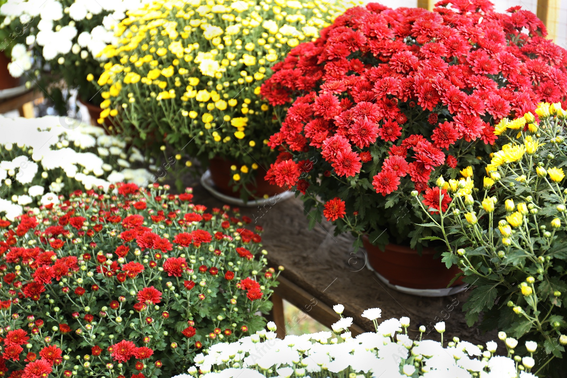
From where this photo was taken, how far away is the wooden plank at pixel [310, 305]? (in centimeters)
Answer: 129.2 centimeters
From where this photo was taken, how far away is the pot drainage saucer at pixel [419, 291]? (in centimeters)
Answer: 122.1 centimeters
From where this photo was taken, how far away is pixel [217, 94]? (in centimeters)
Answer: 134.3 centimeters
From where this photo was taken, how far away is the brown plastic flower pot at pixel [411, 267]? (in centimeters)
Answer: 118.5 centimeters
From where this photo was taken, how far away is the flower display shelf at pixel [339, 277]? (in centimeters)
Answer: 130.6 centimeters
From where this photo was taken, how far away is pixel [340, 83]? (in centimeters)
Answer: 115.7 centimeters
